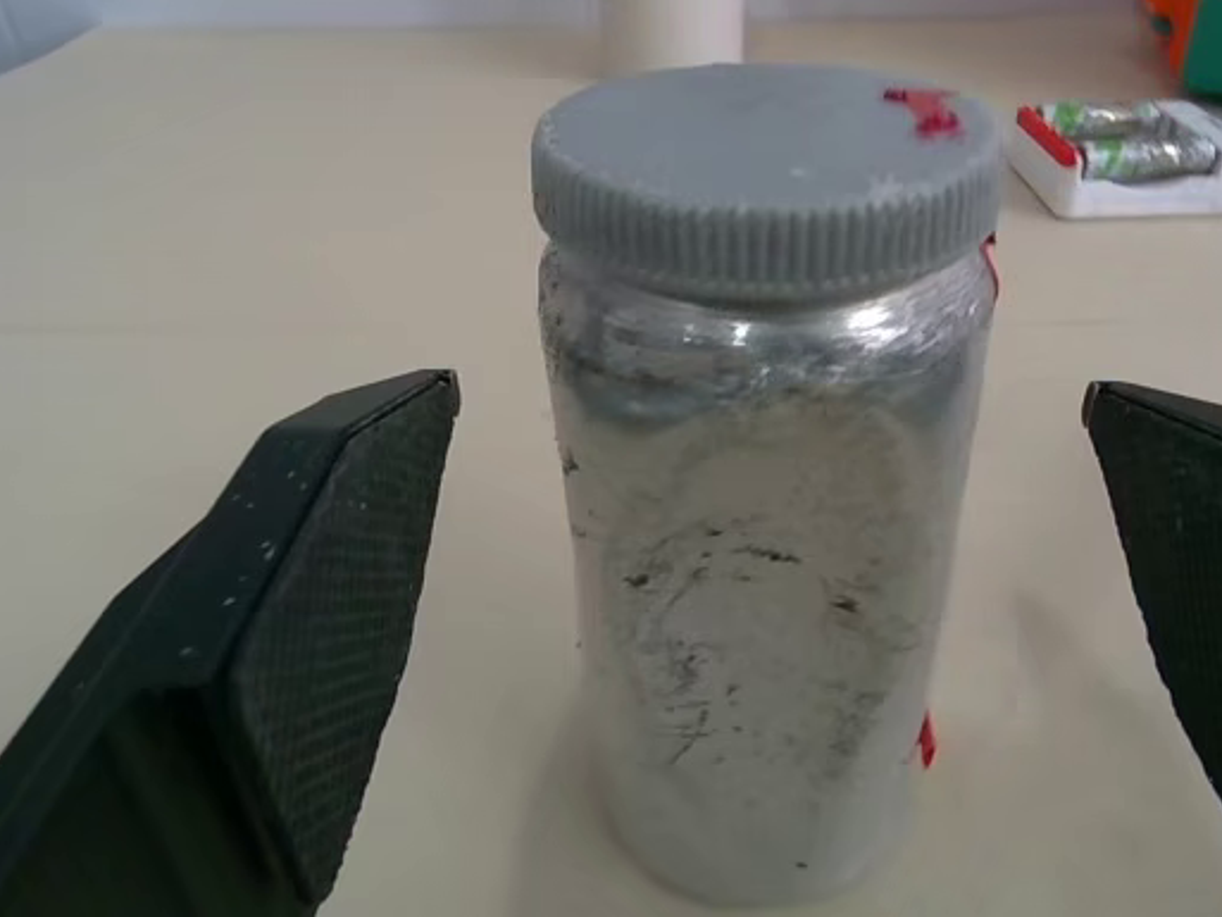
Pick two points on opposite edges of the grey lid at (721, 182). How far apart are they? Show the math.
Actual size ≈ 4.0 cm
Edges: (534, 182), (999, 182)
Size in pixels = 999 - 534 = 465 px
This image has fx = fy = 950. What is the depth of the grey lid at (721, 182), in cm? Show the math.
Depth = focal length · actual size / size in pixels = 950 · 4.0 / 465 = 8.2 cm
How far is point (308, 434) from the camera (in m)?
0.076
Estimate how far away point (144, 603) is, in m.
0.061
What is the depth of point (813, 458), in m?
0.083
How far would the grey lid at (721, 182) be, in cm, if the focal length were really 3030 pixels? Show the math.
Depth = focal length · actual size / size in pixels = 3030 · 4.0 / 465 = 26.1 cm
